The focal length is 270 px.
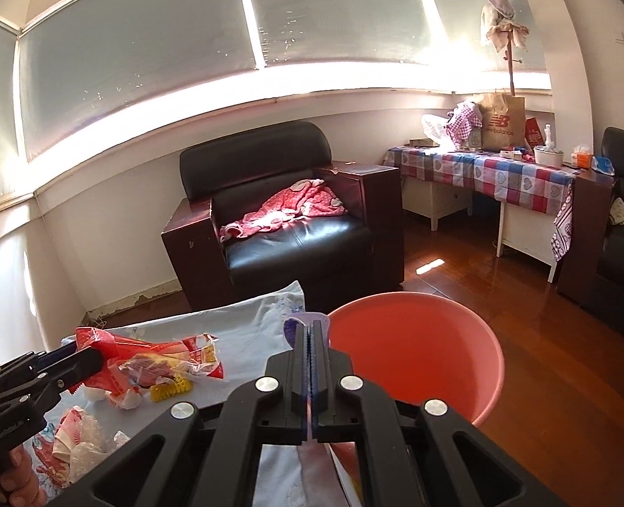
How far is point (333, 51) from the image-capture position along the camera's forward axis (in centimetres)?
139.8

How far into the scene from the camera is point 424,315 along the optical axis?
33.7 cm

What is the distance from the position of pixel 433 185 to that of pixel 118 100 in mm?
1967

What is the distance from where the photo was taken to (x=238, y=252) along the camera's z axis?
3.311 ft

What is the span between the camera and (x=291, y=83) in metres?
1.388

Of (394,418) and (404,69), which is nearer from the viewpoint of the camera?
(394,418)

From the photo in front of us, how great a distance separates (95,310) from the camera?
4.631 ft

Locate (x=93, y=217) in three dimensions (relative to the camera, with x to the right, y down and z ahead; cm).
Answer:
(-130.1, -22.5, 122.9)

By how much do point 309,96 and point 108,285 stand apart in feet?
5.744

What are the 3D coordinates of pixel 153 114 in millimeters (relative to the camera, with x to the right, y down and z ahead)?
(-860, -770, 1162)

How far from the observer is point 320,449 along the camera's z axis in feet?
0.708

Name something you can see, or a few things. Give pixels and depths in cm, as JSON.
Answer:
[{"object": "wooden floor", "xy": [525, 322], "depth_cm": 80.7}, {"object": "bucket", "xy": [419, 349], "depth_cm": 35.3}]

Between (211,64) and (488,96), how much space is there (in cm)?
165.4

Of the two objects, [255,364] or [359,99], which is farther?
[359,99]

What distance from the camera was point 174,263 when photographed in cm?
84.2

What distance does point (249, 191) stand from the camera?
1321 millimetres

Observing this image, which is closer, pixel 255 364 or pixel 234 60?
pixel 255 364

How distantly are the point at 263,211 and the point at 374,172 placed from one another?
554 millimetres
